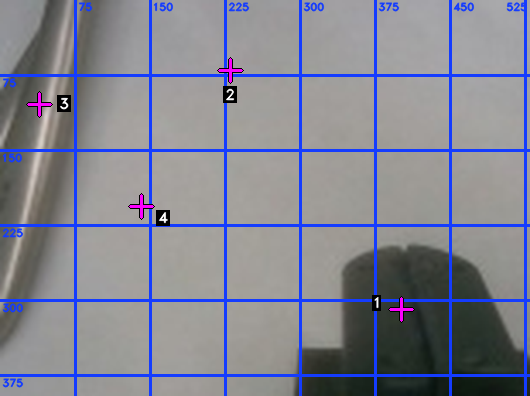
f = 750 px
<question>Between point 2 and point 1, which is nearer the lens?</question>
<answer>Point 1</answer>
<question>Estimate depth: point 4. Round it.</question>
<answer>17 centimetres</answer>
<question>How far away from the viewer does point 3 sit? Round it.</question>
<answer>19 centimetres</answer>
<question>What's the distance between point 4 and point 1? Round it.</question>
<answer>10 centimetres</answer>
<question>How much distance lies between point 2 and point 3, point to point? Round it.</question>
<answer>5 centimetres</answer>
